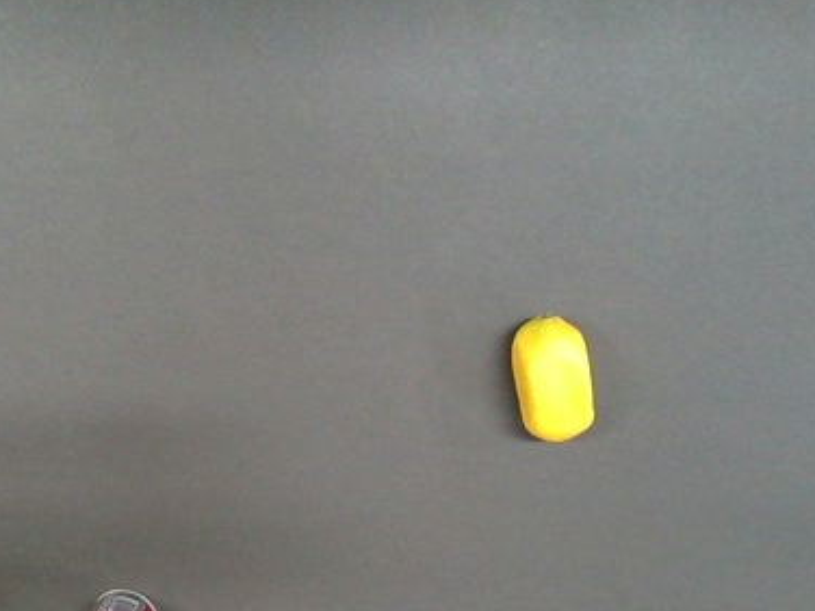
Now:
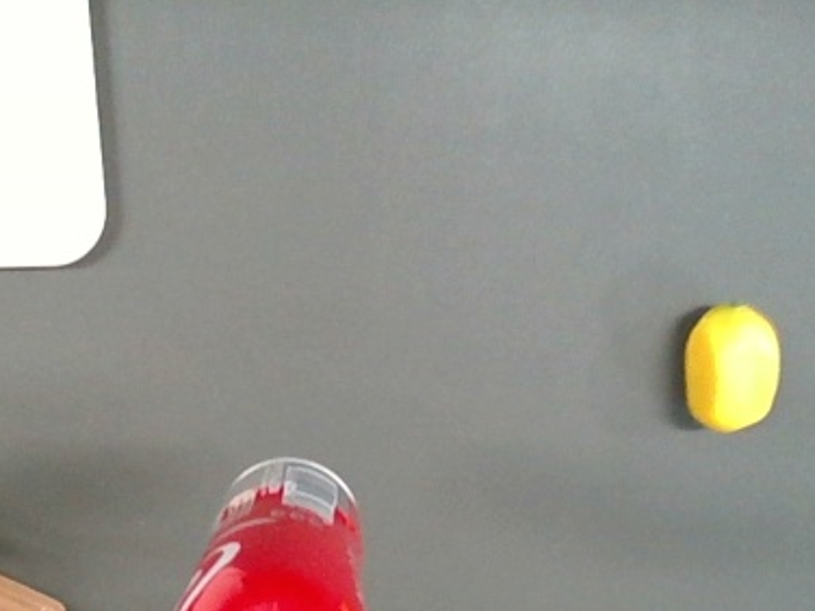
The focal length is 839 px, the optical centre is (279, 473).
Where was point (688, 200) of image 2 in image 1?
[497, 217]
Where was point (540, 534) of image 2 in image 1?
[400, 549]
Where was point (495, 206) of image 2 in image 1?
[306, 238]
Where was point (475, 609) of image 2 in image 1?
out of view
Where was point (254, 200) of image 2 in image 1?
[81, 250]
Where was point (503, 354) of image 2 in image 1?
[336, 377]
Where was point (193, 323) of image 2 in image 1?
[42, 366]
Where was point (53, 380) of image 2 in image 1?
out of view
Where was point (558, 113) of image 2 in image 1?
[354, 146]
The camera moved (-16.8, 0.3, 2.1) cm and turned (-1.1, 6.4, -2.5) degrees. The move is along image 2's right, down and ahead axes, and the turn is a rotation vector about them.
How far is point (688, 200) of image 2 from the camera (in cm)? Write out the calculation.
Same point in image 1: (497, 217)
Lens distortion: small
Without the rotation = (497, 217) rotated by (1.1, -6.4, 2.5) degrees = (411, 213)
Shift in x = 411 - 688 = -277 px
Pixels from centre = 411 - 279 = 132 px
Depth = (focal length * move right - pixels from centre * move ahead) / shift = (839 * (-16.8) - 132 * 2.1) / (-277) = (-14095.2 - 277.2) / (-277) = -14372.4 / (-277) = 51.9 cm
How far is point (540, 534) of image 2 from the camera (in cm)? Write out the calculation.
Same point in image 1: (400, 549)
Lens distortion: small
Without the rotation = (400, 549) rotated by (1.1, -6.4, 2.5) degrees = (302, 535)
Shift in x = 302 - 540 = -238 px
Pixels from centre = 302 - 279 = 23 px
Depth = (focal length * move right - pixels from centre * move ahead) / shift = (839 * (-16.8) - 23 * 2.1) / (-238) = (-14095.2 - 48.3) / (-238) = -14143.5 / (-238) = 59.4 cm
